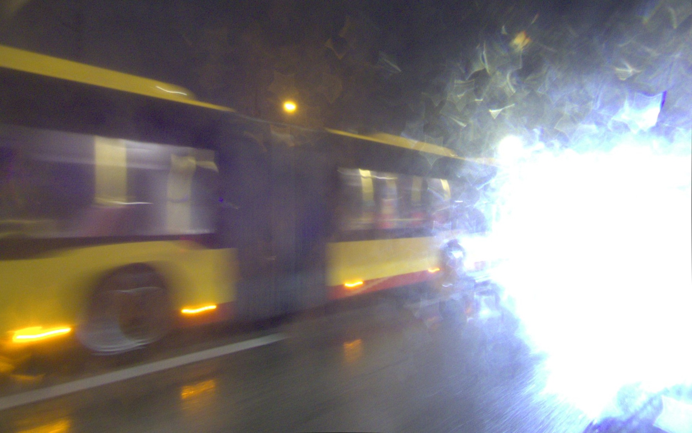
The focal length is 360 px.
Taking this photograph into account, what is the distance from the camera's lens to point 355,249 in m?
5.73

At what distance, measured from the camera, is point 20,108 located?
126 inches

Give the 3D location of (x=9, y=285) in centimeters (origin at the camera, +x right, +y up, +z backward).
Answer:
(-287, -61, -309)

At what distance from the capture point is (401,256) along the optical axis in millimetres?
6475

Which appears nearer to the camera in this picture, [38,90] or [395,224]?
[38,90]

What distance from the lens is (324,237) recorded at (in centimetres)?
531

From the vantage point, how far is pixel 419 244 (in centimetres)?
682

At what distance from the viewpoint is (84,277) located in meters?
3.42

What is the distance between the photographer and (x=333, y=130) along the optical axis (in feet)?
18.0

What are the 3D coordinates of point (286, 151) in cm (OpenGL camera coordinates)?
(-77, 82, -497)

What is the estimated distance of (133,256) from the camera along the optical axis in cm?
369

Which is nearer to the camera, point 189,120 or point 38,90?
point 38,90

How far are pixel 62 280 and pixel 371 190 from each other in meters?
6.09

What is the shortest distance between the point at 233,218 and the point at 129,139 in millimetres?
1359

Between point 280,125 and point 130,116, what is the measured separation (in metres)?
1.83

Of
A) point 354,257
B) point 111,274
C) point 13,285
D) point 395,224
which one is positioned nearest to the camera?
point 13,285

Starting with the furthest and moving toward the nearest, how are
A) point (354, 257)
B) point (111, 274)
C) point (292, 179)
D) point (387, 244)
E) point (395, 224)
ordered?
point (395, 224)
point (387, 244)
point (354, 257)
point (292, 179)
point (111, 274)

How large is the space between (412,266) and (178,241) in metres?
4.20

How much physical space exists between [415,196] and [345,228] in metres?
1.47

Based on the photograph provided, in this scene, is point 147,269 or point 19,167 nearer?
point 19,167

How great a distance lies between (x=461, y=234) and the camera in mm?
7859

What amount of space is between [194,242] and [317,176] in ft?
6.41

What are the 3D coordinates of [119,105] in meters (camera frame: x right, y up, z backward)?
(-2.25, 1.04, -3.63)
